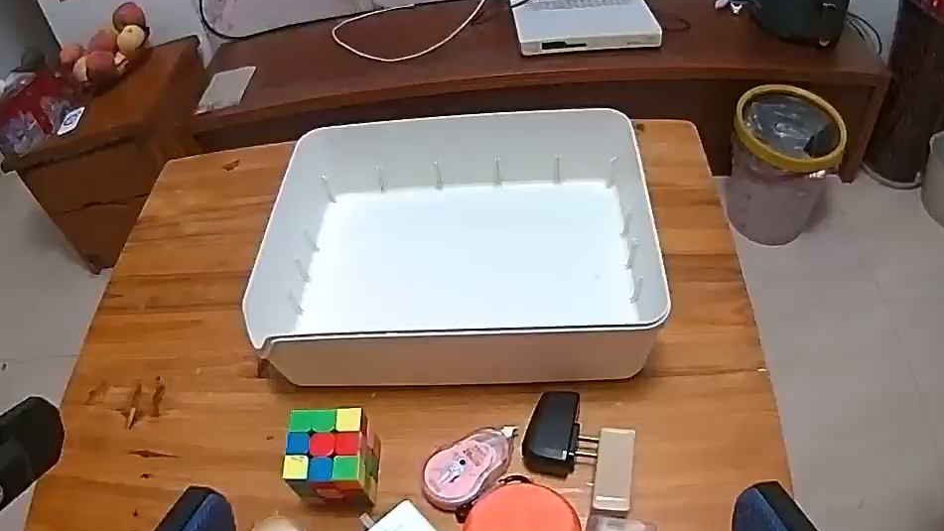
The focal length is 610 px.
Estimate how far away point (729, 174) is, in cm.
145.0
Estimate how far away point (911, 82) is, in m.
1.17
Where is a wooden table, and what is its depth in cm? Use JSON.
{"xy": [159, 438], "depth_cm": 47.0}
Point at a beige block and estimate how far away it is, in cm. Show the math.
Pixel: (614, 463)
Edges: (610, 514), (617, 428)
Size in the image = sqrt((617 - 610)^2 + (514 - 428)^2) = 86 px
Physical size: about 5.7 cm
Distance = focal length * physical size / size in the image = 610 * 5.7 / 86 = 40.4 cm
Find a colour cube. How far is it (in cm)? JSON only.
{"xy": [330, 453], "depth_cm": 39.3}
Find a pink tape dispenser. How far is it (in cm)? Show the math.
Pixel: (462, 467)
Edges: (426, 500), (509, 428)
Size in the image = sqrt((509 - 426)^2 + (500 - 428)^2) = 110 px
Physical size: about 7.9 cm
Distance = focal length * physical size / size in the image = 610 * 7.9 / 110 = 43.8 cm
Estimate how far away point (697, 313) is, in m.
0.49
